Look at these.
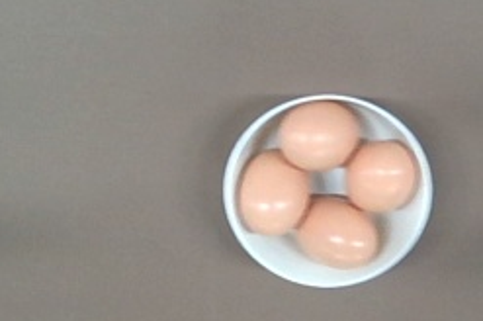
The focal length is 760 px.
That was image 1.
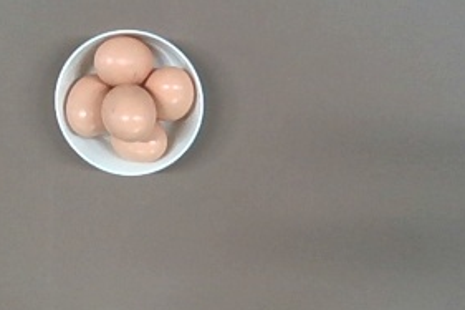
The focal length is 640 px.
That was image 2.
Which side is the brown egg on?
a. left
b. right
a. left
